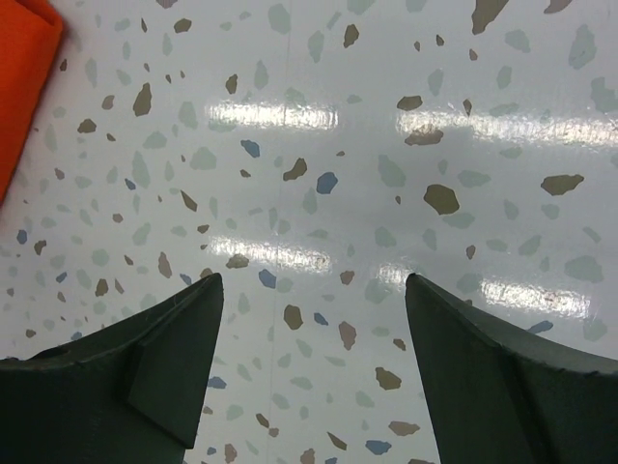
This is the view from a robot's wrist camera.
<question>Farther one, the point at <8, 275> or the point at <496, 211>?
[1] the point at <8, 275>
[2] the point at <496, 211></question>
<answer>1</answer>
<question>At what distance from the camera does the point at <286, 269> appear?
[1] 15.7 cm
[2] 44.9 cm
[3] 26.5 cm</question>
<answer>3</answer>
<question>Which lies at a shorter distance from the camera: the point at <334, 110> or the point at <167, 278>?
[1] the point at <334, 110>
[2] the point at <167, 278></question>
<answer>1</answer>
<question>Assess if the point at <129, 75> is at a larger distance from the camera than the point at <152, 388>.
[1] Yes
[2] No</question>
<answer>1</answer>
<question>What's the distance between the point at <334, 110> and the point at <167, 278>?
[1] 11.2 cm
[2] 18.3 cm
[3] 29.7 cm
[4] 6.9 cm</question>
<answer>2</answer>
